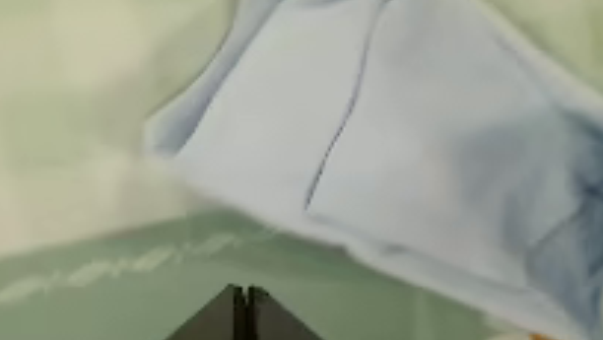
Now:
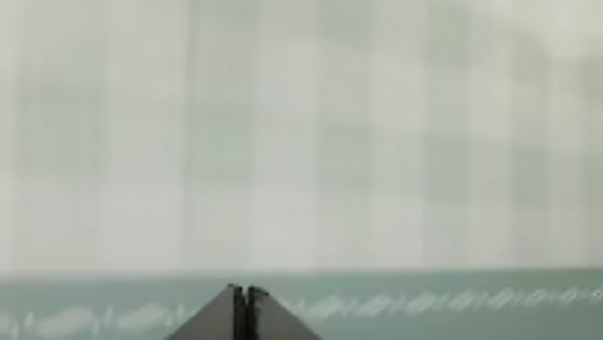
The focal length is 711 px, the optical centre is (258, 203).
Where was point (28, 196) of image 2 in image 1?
[26, 185]
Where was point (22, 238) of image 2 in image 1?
[30, 221]
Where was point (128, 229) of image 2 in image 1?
[121, 191]
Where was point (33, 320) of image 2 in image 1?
[57, 285]
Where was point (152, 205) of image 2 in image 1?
[138, 166]
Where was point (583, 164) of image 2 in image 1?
[590, 13]
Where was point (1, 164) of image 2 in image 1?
out of view
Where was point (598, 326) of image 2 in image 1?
out of view
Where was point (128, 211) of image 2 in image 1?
[118, 176]
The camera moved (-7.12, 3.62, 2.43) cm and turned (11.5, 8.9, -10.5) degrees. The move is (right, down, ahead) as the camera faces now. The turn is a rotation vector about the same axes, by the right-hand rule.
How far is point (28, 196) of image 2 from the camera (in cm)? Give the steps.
Match in image 1: (26, 185)
Lens distortion: small
Corrected for the turn = (26, 185) rotated by (-11.5, -8.9, 10.5) degrees = (-112, 276)
Disparity in x = -112 - 28 = -140 px
Pixels from centre = -112 - 258 = -370 px
Depth = (focal length * move right - pixels from centre * move ahead) / disparity = (711 * (-7.12) - (-370) * 2.43) / (-140) = (-5062.32 - (-899.1)) / (-140) = -4163.22 / (-140) = 29.7 cm
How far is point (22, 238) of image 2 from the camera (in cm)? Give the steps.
Match in image 1: (30, 221)
Lens distortion: small
Corrected for the turn = (30, 221) rotated by (-11.5, -8.9, 10.5) degrees = (-118, 315)
Disparity in x = -118 - 22 = -140 px
Pixels from centre = -118 - 258 = -376 px
Depth = (focal length * move right - pixels from centre * move ahead) / disparity = (711 * (-7.12) - (-376) * 2.43) / (-140) = (-5062.32 - (-913.68)) / (-140) = -4148.64 / (-140) = 29.6 cm
